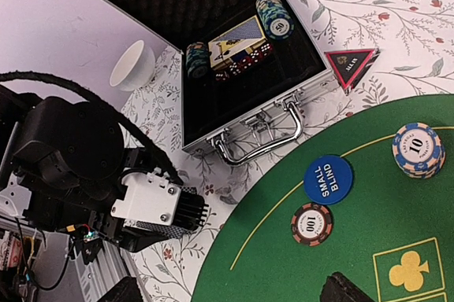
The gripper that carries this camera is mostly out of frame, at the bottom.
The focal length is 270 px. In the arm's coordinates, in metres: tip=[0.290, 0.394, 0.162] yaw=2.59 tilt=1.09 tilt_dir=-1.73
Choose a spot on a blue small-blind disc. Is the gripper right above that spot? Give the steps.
Blue small-blind disc: at (329, 174)
Going straight down, the gripper lands at: (335, 283)
Gap right in the image ~ 0.011 m (measured parallel to the ground, though from here the point appears left of the landing spot)
Gap up in the image ~ 0.098 m
Image right, in the arm's axes = (cos(yaw), sin(yaw)) = (cos(2.59), sin(2.59)) = (-0.852, 0.524)
Image up, in the arm's axes = (-sin(yaw), cos(yaw)) = (-0.524, -0.852)
Move = gap right * image right + gap up * image up = 0.011 * (-0.852, 0.524) + 0.098 * (-0.524, -0.852) = (-0.061, -0.078) m
Goal = tip + move = (0.290, 0.394) + (-0.061, -0.078) = (0.229, 0.316) m
Distance to move = sqrt((-0.061)**2 + (-0.078)**2) = 0.099 m
Lined up (within 0.02 m)? 0.099 >= 0.02, so no
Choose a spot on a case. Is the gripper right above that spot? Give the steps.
Case: at (187, 5)
Going straight down, the gripper lands at: (335, 283)
Gap right in the image ~ -0.106 m
Gap up in the image ~ 0.388 m
Image right, in the arm's axes = (cos(yaw), sin(yaw)) = (cos(2.59), sin(2.59)) = (-0.852, 0.524)
Image up, in the arm's axes = (-sin(yaw), cos(yaw)) = (-0.524, -0.852)
Move = gap right * image right + gap up * image up = -0.106 * (-0.852, 0.524) + 0.388 * (-0.524, -0.852) = (-0.113, -0.386) m
Goal = tip + move = (0.290, 0.394) + (-0.113, -0.386) = (0.177, 0.008) m
Distance to move = sqrt((-0.113)**2 + (-0.386)**2) = 0.402 m
Lined up (within 0.02 m)? 0.402 >= 0.02, so no
